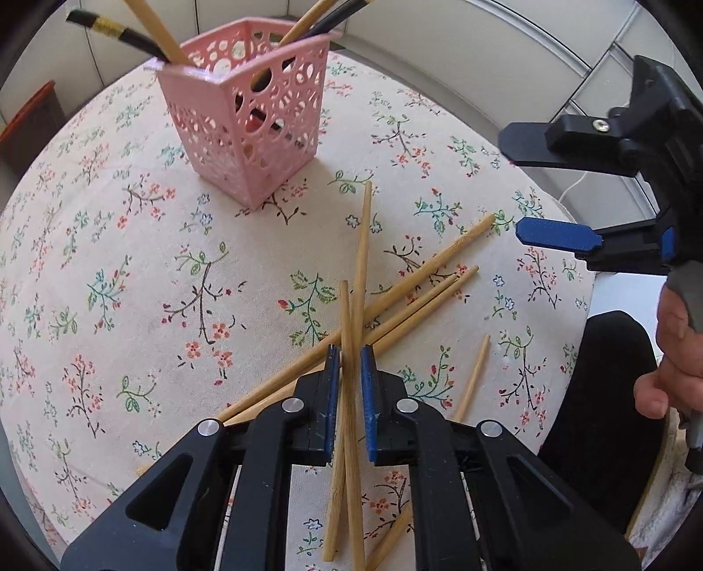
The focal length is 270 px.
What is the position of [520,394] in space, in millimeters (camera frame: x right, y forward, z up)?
(120, 154, -76)

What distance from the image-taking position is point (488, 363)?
15.7 cm

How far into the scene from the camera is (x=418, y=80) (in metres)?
0.656

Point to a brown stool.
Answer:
[27,123]

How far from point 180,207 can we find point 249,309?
0.308 feet

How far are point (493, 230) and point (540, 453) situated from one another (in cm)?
18.5

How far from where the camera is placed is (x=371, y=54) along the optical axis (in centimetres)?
69.3

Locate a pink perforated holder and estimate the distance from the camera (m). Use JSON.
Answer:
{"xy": [246, 128], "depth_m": 0.105}

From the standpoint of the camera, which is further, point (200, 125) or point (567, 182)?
point (567, 182)

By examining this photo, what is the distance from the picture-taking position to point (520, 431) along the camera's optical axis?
145 mm

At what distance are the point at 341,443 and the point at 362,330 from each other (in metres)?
0.064

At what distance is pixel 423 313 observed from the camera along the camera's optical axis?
158 millimetres

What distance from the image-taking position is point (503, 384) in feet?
0.507

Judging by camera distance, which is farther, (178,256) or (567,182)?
(567,182)

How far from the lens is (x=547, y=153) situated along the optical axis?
65 millimetres

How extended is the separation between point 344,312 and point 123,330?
0.143 meters

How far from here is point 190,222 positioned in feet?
0.510

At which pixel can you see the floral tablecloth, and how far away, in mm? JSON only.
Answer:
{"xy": [132, 272], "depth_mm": 137}

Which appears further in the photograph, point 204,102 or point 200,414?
point 200,414

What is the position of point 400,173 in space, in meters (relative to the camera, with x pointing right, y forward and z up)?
(0.038, 0.196, 0.089)
